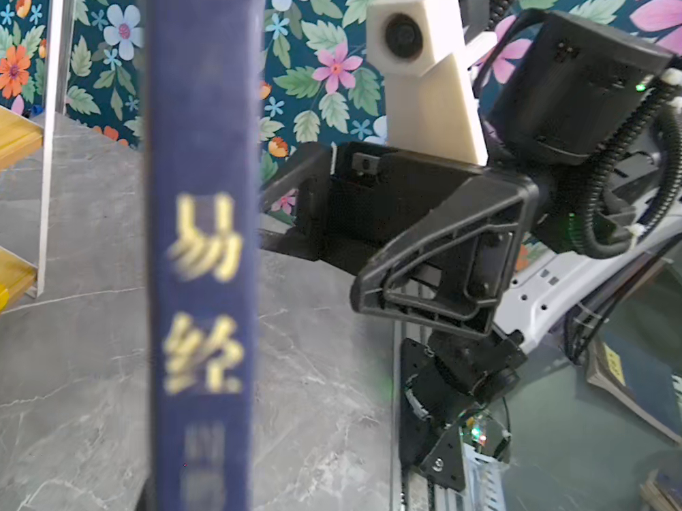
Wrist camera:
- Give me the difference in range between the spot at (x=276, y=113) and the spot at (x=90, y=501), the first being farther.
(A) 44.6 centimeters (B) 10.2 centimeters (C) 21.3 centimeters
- A
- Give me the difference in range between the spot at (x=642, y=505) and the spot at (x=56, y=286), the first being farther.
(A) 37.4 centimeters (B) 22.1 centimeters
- B
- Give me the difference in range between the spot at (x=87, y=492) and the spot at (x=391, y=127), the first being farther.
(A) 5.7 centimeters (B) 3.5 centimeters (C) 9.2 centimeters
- C
